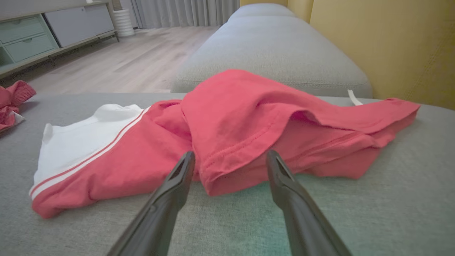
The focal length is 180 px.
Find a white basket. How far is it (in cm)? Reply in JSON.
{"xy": [123, 25], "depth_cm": 256.7}
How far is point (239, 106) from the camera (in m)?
0.141
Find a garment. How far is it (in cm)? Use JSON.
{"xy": [109, 155], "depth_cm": 16.3}
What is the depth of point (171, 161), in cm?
14.5
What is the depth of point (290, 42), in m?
0.589
